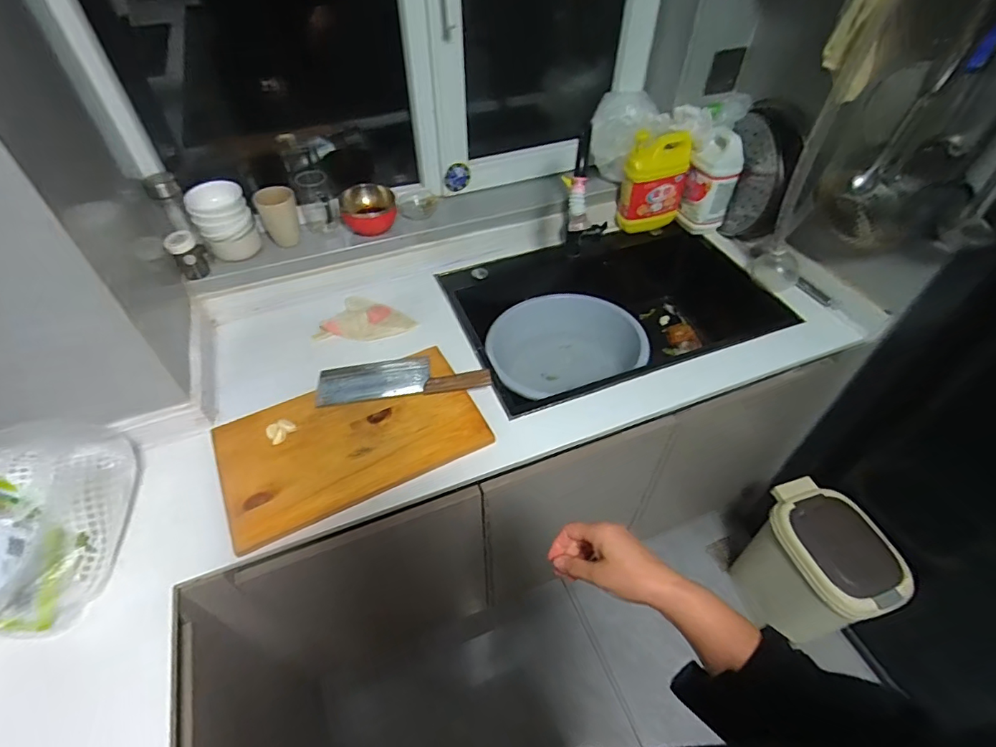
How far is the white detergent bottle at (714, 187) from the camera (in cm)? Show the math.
Endpoints: (725, 126), (698, 234)
Physical size ~ 25.5 cm
Size in the image = sqrt((725 - 698)**2 + (234 - 126)**2) = 111 px
Focal length ~ 500 px
Depth = focal length * physical size / size in the image = 500 * 25.5 / 111 = 114.9 cm
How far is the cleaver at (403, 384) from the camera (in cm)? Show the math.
Endpoints: (315, 391), (489, 371)
Physical size ~ 32.2 cm
Size in the image = sqrt((489 - 315)**2 + (391 - 371)**2) = 175 px
Depth = focal length * physical size / size in the image = 500 * 32.2 / 175 = 92.0 cm
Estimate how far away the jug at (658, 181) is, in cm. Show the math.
Endpoints: (664, 132), (643, 232)
Physical size ~ 23.8 cm
Size in the image = sqrt((664 - 643)**2 + (232 - 132)**2) = 102 px
Depth = focal length * physical size / size in the image = 500 * 23.8 / 102 = 116.7 cm
